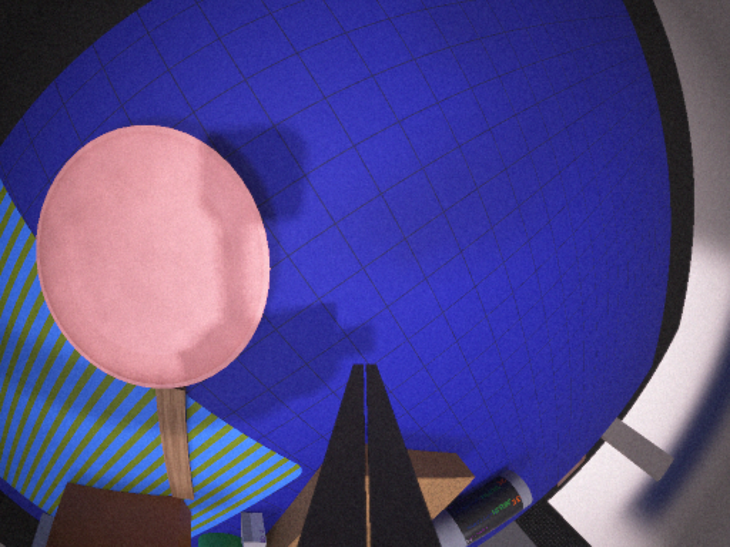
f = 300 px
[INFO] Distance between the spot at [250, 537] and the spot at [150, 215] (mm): 254
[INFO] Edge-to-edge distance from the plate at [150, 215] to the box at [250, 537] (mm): 156
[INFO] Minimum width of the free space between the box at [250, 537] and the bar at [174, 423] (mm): 46
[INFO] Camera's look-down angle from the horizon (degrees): 65
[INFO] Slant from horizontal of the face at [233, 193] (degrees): 28
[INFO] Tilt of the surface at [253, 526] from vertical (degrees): 0
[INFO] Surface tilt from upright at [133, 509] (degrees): 0
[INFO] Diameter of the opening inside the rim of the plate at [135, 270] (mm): 133
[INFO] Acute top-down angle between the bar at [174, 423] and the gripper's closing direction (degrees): 72
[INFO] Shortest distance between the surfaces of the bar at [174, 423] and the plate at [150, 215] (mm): 4
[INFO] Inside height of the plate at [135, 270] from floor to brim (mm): 7
